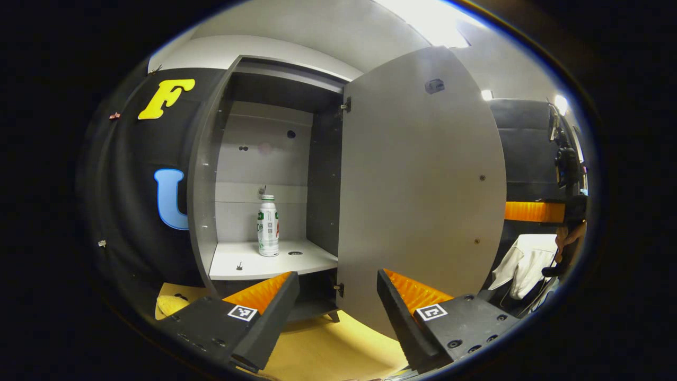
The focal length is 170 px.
Of pixel (336, 302) and pixel (440, 219), the one sitting further away is pixel (336, 302).
The z-distance from the camera to pixel (374, 219) is 0.355m.
Pixel (440, 219) and pixel (288, 185) are 0.559m apart.
In this photo, of pixel (228, 201) and pixel (288, 185), the more distant one is pixel (288, 185).
